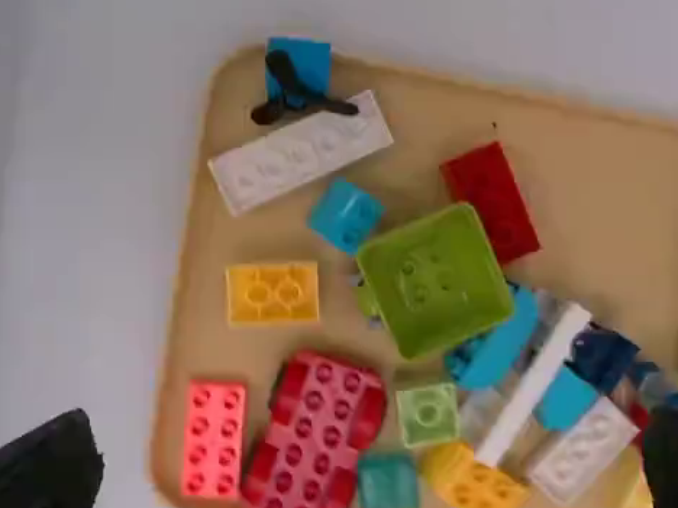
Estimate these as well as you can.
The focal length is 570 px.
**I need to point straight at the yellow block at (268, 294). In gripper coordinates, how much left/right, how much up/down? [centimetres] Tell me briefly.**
Move the gripper 5.4 cm left and 8.7 cm down.

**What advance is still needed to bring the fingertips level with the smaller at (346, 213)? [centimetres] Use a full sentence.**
In the pointing direction, the distance still to close between the jaws and the smaller at (346, 213) is 19.4 cm.

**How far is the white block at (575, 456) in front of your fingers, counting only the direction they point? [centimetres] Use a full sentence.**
In the pointing direction, the distance still to close between the jaws and the white block at (575, 456) is 16.7 cm.

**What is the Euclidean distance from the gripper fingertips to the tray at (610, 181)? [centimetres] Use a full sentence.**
The distance separating the tray from the fingertips is 28.4 cm.

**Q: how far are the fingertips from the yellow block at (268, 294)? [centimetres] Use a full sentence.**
The yellow block at (268, 294) sits 21.0 cm from the gripper's fingertips.

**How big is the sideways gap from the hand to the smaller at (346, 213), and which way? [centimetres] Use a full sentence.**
Laterally, the smaller at (346, 213) lies away from the gripper tips by 1.2 cm left.

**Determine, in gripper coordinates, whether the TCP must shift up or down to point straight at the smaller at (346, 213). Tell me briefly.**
You'd move down.

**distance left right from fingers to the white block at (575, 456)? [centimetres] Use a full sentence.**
Laterally, the white block at (575, 456) lies away from the gripper tips by 11.9 cm right.

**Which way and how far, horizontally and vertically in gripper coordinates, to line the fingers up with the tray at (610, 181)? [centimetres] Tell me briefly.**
The gripper should go 14.1 cm right and 4.6 cm down.

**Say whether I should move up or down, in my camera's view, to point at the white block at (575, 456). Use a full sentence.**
Per the wrist feed, pointing the jaws at the white block at (575, 456) needs a move down.

